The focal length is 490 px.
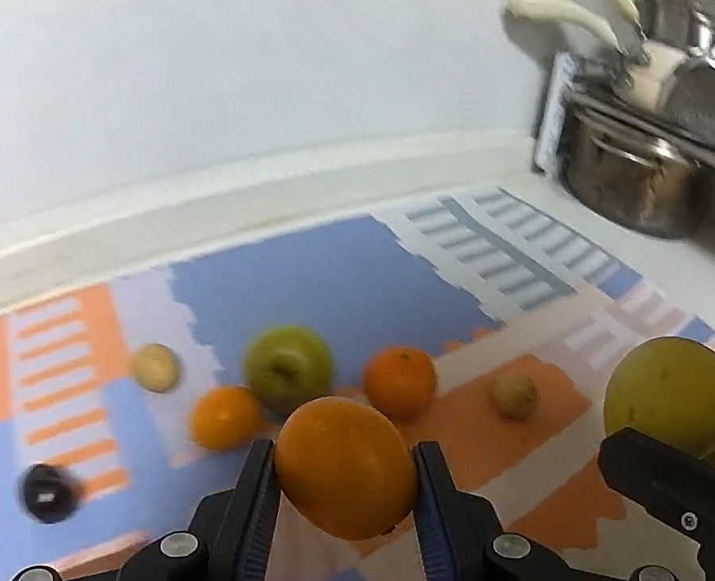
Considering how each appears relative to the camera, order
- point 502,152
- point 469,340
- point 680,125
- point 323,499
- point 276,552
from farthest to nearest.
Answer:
1. point 502,152
2. point 680,125
3. point 469,340
4. point 276,552
5. point 323,499

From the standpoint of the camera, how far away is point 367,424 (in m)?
0.107

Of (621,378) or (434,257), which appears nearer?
(621,378)

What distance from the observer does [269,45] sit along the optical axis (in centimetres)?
35.7

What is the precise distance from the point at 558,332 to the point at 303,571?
24.4 cm

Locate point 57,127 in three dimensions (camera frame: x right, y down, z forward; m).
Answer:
(-0.215, -0.123, 0.295)

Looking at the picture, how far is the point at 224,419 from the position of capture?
22.5 centimetres

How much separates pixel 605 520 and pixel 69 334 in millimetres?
349

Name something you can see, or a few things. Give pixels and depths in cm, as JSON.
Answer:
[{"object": "dark fruit", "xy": [49, 492], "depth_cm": 17.9}, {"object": "steel pot", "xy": [630, 171], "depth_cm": 46.6}, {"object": "green apple", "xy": [288, 367], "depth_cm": 23.9}]

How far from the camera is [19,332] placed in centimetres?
28.9

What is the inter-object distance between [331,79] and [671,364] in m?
0.366

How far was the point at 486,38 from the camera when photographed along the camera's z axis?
47.0 centimetres

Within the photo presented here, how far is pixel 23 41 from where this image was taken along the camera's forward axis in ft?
0.806

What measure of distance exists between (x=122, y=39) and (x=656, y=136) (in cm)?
50.6

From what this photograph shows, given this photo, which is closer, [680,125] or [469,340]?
[469,340]

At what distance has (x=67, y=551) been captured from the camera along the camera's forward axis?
176 mm

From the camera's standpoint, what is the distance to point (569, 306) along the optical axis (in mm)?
363

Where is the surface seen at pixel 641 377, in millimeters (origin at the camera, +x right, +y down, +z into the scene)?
(90, 26, 134)
